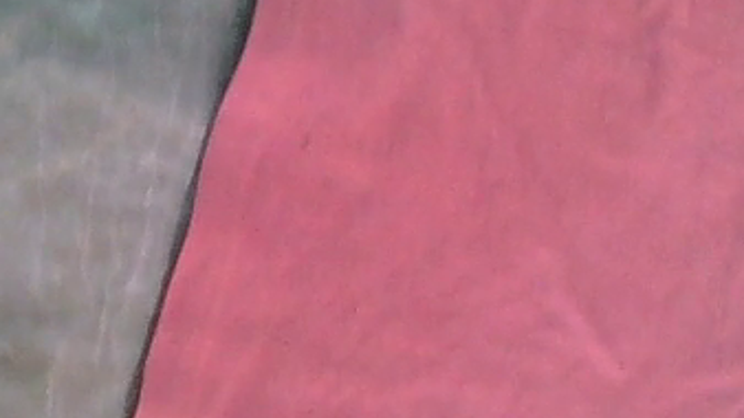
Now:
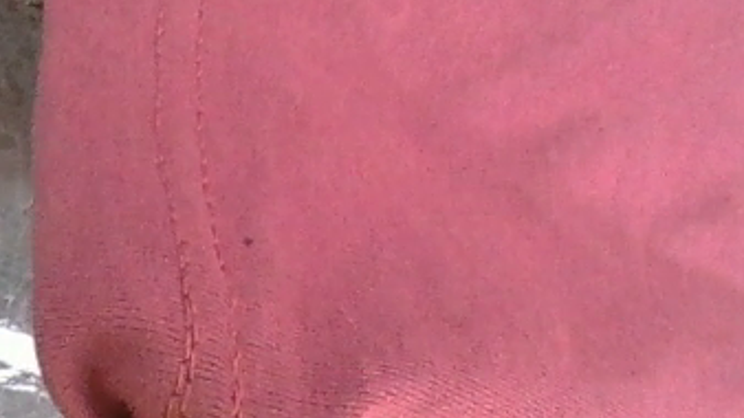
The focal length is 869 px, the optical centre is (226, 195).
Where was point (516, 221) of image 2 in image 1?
out of view
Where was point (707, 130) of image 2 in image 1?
out of view
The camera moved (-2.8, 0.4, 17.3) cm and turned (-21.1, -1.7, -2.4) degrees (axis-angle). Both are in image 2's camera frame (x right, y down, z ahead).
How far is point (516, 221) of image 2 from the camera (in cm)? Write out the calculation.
Match in image 1: out of view, so can't triangulate
Estimated depth ≈ 16.6 cm
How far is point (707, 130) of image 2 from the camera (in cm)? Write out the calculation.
Match in image 1: out of view, so can't triangulate
Estimated depth ≈ 18.1 cm
